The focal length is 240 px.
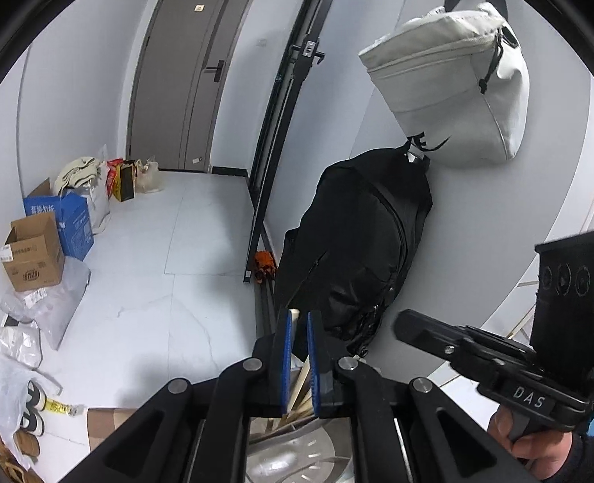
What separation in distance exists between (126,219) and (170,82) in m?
1.294

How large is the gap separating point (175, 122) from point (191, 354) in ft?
6.456

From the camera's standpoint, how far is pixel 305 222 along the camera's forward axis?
48.7 centimetres

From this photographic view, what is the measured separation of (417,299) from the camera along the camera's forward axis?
39.4 cm

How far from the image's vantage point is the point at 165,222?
1302 millimetres

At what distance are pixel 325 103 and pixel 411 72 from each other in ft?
2.278

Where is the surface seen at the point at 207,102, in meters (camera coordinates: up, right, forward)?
(1.243, -0.787, 1.773)

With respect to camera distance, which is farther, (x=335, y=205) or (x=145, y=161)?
(x=145, y=161)

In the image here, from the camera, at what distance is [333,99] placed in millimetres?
739

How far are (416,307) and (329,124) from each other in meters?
0.649

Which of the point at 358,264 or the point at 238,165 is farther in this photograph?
the point at 238,165

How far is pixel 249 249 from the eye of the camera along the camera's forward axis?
3.432ft

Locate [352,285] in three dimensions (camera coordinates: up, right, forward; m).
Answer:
(-0.068, 0.085, 0.361)

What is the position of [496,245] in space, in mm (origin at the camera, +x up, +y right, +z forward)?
(1, 284, 256)

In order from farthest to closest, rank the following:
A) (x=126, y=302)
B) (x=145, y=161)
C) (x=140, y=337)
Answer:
(x=145, y=161)
(x=126, y=302)
(x=140, y=337)

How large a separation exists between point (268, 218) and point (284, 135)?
0.688 metres

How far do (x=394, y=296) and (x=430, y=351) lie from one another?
0.308m

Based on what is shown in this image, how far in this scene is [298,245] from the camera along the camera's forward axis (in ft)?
1.665

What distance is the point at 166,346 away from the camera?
0.699 metres

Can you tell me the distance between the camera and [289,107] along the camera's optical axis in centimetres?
68.8

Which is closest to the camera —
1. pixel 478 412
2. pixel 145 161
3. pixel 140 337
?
pixel 478 412

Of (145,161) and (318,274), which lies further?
(145,161)

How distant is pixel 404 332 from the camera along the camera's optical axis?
0.123 meters
